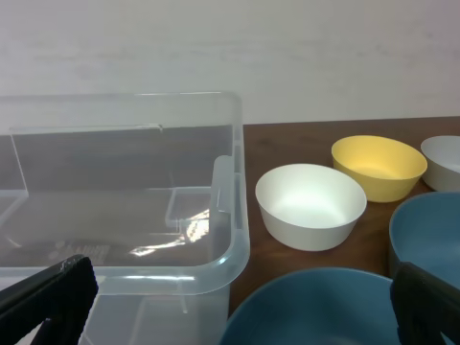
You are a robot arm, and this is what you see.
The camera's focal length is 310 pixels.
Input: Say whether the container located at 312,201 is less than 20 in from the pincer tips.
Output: Yes
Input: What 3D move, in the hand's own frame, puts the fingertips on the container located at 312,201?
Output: 3.6 in to the right, then 5.0 in down, then 10.6 in forward
